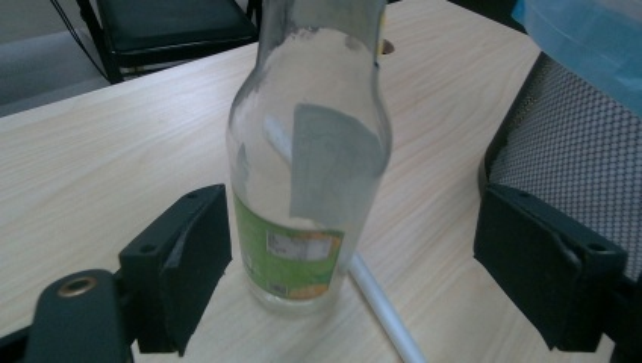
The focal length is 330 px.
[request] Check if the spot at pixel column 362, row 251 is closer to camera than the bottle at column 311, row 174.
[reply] No
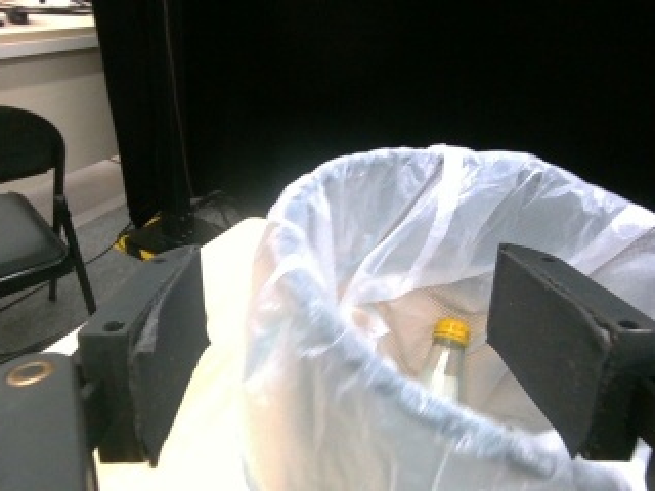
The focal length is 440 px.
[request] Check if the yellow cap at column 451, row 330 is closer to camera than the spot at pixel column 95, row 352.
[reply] No
